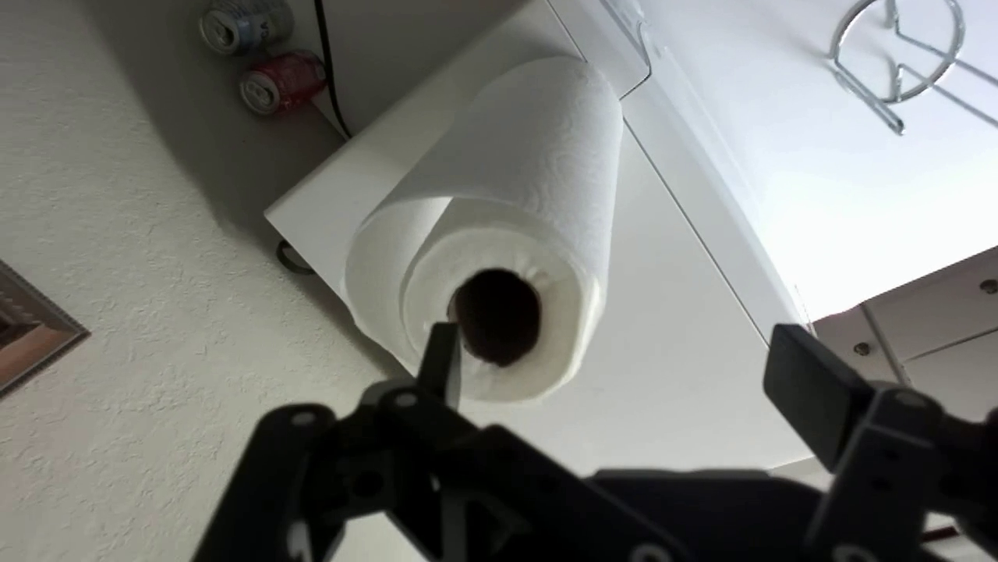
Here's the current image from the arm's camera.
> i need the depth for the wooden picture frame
Roughly 42.9 cm
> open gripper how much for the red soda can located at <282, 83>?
Roughly 6.4 cm
